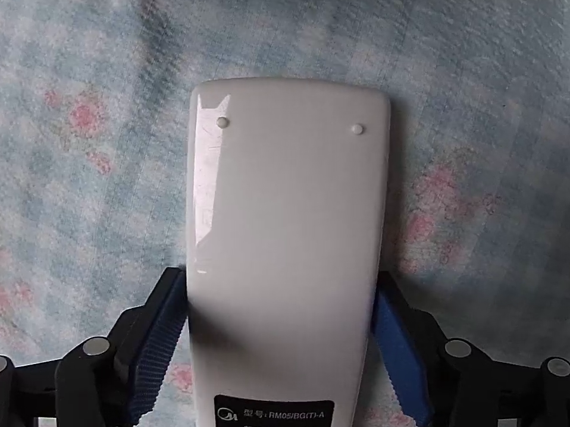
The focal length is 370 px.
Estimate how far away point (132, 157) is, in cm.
9.6
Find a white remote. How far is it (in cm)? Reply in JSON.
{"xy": [286, 181], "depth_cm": 8.7}
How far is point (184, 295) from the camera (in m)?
0.10
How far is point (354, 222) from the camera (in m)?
0.09
